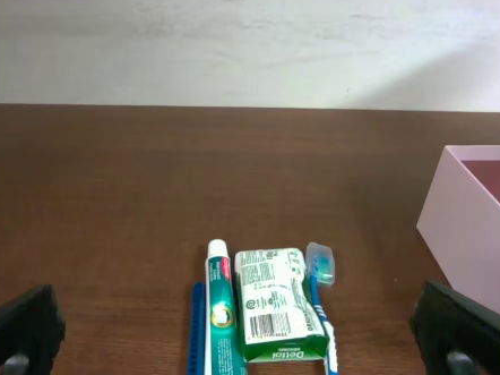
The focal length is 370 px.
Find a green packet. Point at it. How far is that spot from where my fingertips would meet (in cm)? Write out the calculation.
Where the fingertips would meet: pixel (236, 302), depth ≈ 9.5 cm
Green packet: pixel (283, 335), depth ≈ 23.4 cm
Forward = object depth − fingertip depth = 23.4 − 9.5 = 13.9 cm
Right of the fingertips ≈ 2.8 cm
Down from the fingertips ≈ 7.1 cm
Straight-line distance = √(forward² + right² + down²) = √(13.9² + 2.8² + 7.1²) = 15.9 cm
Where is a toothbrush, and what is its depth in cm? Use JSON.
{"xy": [319, 254], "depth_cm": 32.0}
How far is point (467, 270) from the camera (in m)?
0.28
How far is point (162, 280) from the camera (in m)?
0.31
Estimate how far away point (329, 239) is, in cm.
35.5
